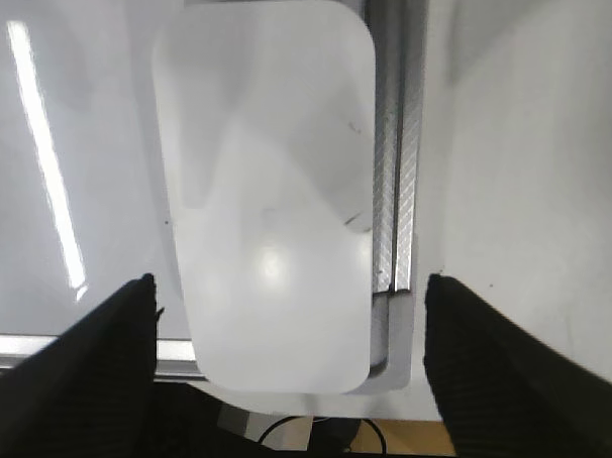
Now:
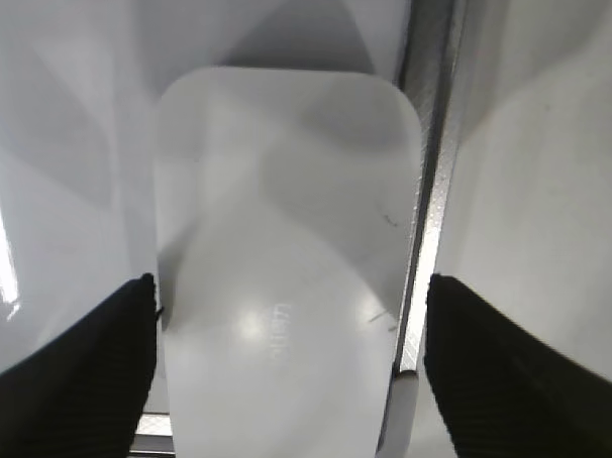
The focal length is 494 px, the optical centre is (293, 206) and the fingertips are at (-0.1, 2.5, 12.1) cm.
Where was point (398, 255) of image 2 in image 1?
[365, 159]
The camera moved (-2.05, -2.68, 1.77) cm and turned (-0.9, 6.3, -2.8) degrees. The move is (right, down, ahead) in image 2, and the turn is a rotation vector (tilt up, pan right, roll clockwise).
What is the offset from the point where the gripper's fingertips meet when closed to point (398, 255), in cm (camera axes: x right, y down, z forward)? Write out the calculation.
In image 1: (365, 159)
Lens distortion: small
Without the rotation = (365, 159) rotated by (0.9, -6.3, 2.8) degrees = (313, 154)
Disparity in y = 154 − 255 = -101 px
Pixels from centre = 154 − 206 = -52 px
Depth = (focal length × move down − pixels from centre × move ahead) / disparity = (494 × (-2.68) − (-52) × 1.77) / (-101) = (-1323.92 − (-92.04)) / (-101) = -1231.88 / (-101) = 12.2 cm
Right of the camera = (x − centre x) × depth / focal length = (398 − 293) × 12.2 / 494 = 2.6 cm
Down from the camera = (y − centre y) × depth / focal length = (255 − 206) × 12.2 / 494 = 1.2 cm
From the fingertips = (right, down, depth) − fingertips = (2.6, 1.2, 12.2) − (-0.1, 2.5, 12.1) = (2.7, -1.3, 0.1) cm
Between the fingers? maybe
